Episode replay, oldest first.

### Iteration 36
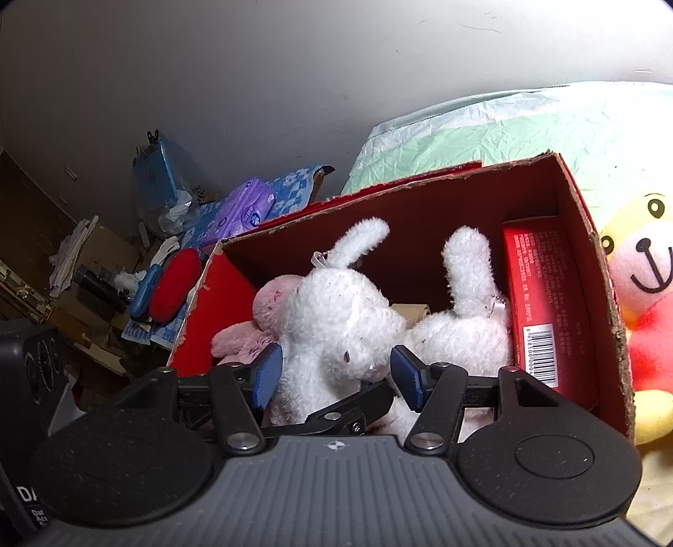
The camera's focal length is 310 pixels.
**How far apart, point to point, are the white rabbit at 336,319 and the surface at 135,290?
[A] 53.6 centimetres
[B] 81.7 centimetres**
B

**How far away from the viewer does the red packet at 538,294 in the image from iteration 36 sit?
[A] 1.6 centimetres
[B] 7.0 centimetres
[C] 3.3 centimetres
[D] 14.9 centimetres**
D


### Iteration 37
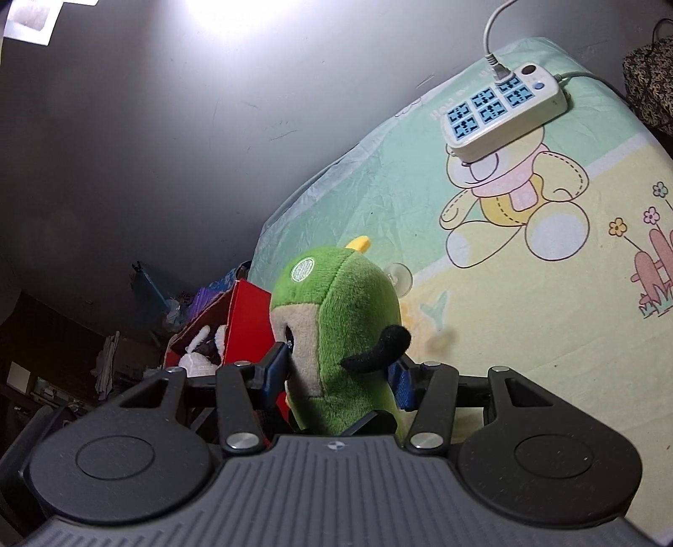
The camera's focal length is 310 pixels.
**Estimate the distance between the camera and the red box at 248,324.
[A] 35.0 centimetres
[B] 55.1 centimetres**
A

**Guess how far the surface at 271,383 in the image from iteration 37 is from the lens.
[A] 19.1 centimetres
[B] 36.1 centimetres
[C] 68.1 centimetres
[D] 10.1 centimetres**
D

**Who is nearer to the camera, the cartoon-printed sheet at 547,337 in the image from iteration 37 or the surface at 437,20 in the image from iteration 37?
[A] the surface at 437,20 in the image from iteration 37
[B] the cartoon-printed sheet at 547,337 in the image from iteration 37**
B

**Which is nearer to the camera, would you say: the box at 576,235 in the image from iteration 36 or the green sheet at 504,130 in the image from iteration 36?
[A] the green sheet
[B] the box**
B

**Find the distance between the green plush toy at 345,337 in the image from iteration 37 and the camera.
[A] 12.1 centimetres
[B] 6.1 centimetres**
A

